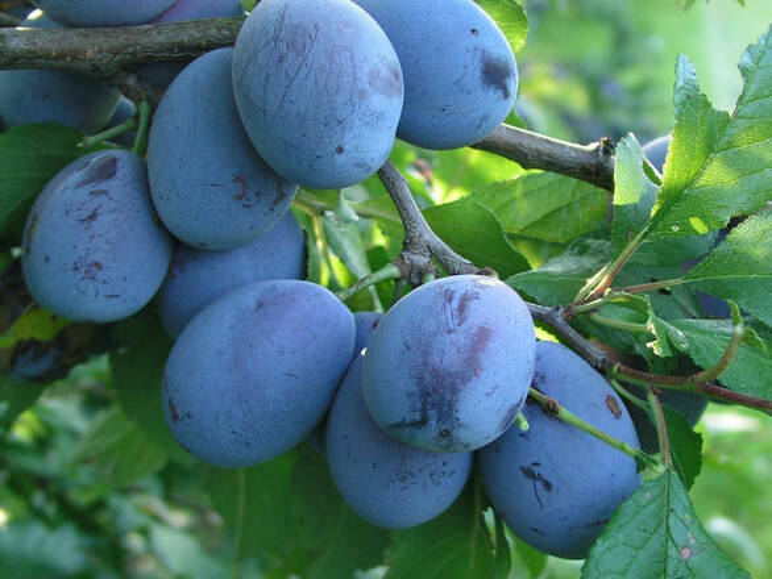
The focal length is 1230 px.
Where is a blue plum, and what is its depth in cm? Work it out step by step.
Position in the image: (561, 461)
Opposite edges: (548, 553), (580, 358)
Apparent span = √((580 − 548)² + (553 − 358)²) = 198 px
True span ≈ 4.3 cm
Depth = focal length × true span / apparent span = 1230 × 4.3 / 198 = 26.7 cm
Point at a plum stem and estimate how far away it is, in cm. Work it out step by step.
Position in the image: (592, 429)
Opposite edges: (528, 392), (660, 469)
Apparent span = √((660 − 528)² + (469 − 392)²) = 153 px
True span ≈ 3.3 cm
Depth = focal length × true span / apparent span = 1230 × 3.3 / 153 = 26.5 cm
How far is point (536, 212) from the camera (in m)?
0.34
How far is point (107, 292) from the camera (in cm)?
28.5
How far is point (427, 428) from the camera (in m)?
0.24
